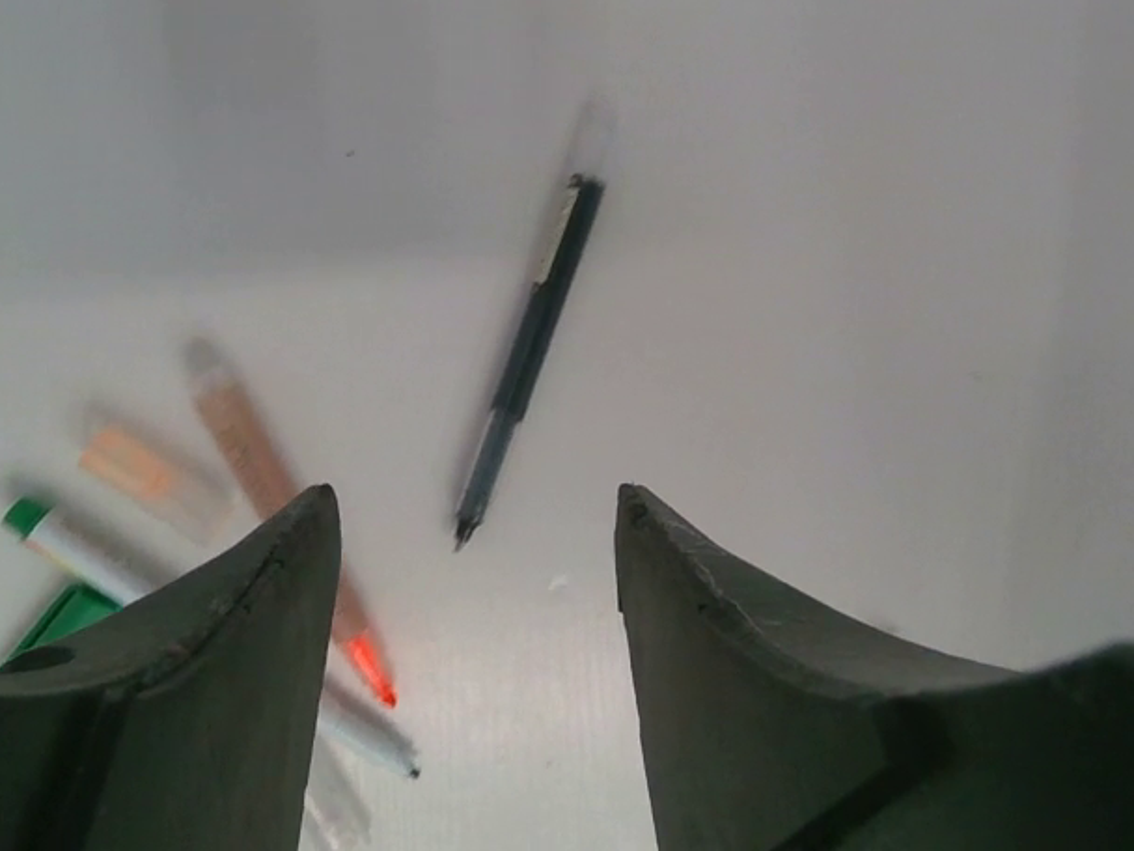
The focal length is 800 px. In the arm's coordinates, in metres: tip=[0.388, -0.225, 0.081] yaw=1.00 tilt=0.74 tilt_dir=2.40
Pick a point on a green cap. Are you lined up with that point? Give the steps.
Green cap: at (28, 510)
Spot straight below the gripper: (440, 431)
Offset right in the image ≈ -0.105 m
Offset up in the image ≈ -0.015 m
Image right, in the arm's axes = (cos(yaw), sin(yaw)) = (cos(1.00), sin(1.00)) = (0.540, 0.841)
Image up, in the arm's axes = (-sin(yaw), cos(yaw)) = (-0.841, 0.540)
Move = offset right * image right + offset up * image up = -0.105 * (0.540, 0.841) + (-0.015) * (-0.841, 0.540) = (-0.044, -0.096) m
Target = tip + move = (0.388, -0.225) + (-0.044, -0.096) = (0.344, -0.321) m
Length of the move = sqrt((-0.044)^2 + (-0.096)^2) = 0.106 m
Lined up (within 0.02 m)? 0.106 >= 0.02, so no
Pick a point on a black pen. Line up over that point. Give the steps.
Black pen: at (582, 189)
Spot straight below the gripper: (440, 431)
Offset right in the image ≈ 0.039 m
Offset up in the image ≈ 0.064 m
Image right, in the arm's axes = (cos(yaw), sin(yaw)) = (cos(1.00), sin(1.00)) = (0.540, 0.841)
Image up, in the arm's axes = (-sin(yaw), cos(yaw)) = (-0.841, 0.540)
Move = offset right * image right + offset up * image up = 0.039 * (0.540, 0.841) + 0.064 * (-0.841, 0.540) = (-0.033, 0.067) m
Target = tip + move = (0.388, -0.225) + (-0.033, 0.067) = (0.355, -0.158) m
Length of the move = sqrt((-0.033)^2 + 0.067^2) = 0.075 m
Lined up to begin with (within 0.02 m)? 0.075 >= 0.02, so no
